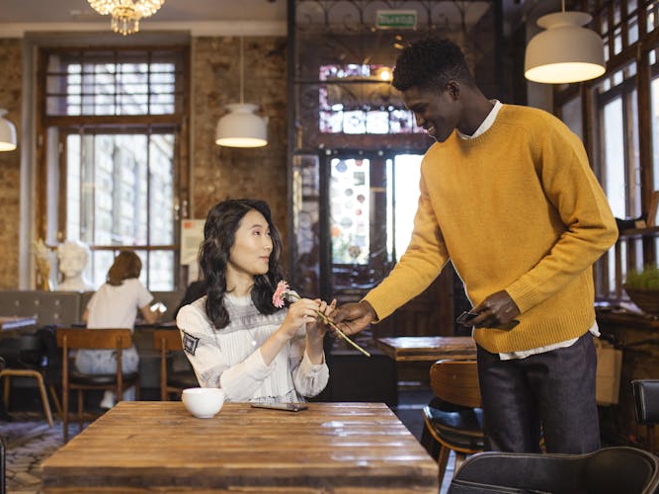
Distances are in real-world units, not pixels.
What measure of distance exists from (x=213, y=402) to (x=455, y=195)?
33.6 inches

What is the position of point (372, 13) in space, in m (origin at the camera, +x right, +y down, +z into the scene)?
(0.46, -2.47, 7.57)

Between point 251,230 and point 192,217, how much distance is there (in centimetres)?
559

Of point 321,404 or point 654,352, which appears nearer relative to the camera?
point 321,404

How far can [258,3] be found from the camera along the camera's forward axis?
730cm

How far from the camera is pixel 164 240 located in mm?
8020

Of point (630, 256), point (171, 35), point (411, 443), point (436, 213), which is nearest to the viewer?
point (411, 443)

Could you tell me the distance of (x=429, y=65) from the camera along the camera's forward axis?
6.04 ft

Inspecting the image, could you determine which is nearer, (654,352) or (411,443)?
(411,443)

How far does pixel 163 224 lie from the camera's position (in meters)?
8.04

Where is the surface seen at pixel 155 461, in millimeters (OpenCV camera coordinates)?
(-298, 368, 1224)

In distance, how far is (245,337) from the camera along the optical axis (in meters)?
2.19

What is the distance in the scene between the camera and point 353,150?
7138 mm

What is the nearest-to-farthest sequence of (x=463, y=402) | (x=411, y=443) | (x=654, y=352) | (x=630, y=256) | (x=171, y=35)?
(x=411, y=443), (x=463, y=402), (x=654, y=352), (x=630, y=256), (x=171, y=35)

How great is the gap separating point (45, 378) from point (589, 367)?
488 cm

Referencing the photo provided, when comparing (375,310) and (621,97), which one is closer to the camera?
(375,310)

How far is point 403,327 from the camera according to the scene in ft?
24.0

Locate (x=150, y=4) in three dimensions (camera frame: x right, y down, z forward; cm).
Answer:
(-114, -155, 458)

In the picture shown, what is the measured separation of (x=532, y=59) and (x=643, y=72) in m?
1.42

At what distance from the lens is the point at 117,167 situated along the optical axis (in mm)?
8063

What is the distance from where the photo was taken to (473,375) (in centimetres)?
280

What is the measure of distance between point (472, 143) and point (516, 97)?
20.1 feet

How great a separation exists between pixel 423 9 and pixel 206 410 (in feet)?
21.6
